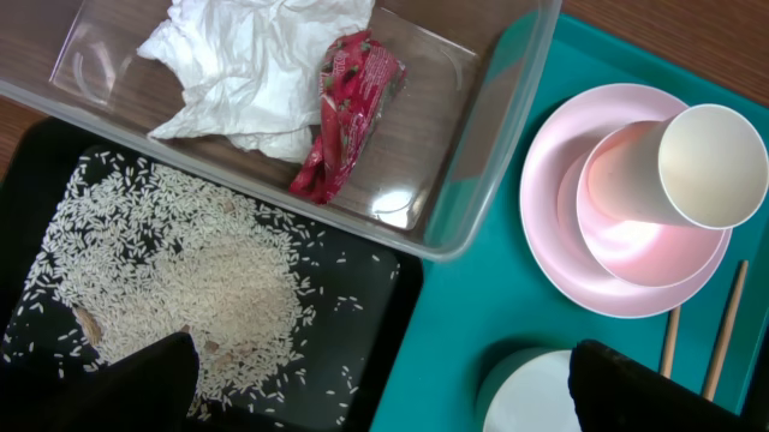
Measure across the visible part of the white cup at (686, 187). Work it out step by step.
Physical size ≈ 6.9 cm
Endpoints: (657, 123), (704, 227)
Size in pixels = sqrt((704 - 657)^2 + (227 - 123)^2) = 114 px
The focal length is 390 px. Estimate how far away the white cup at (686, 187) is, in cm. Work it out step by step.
Distance from the camera = focal length * physical size / size in pixels = 390 * 6.9 / 114 = 23.6 cm
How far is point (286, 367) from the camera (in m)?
0.293
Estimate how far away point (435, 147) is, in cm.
31.2
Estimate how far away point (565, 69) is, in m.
0.329
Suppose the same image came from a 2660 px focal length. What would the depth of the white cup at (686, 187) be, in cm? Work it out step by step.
Distance from the camera = focal length * physical size / size in pixels = 2660 * 6.9 / 114 = 161.0 cm
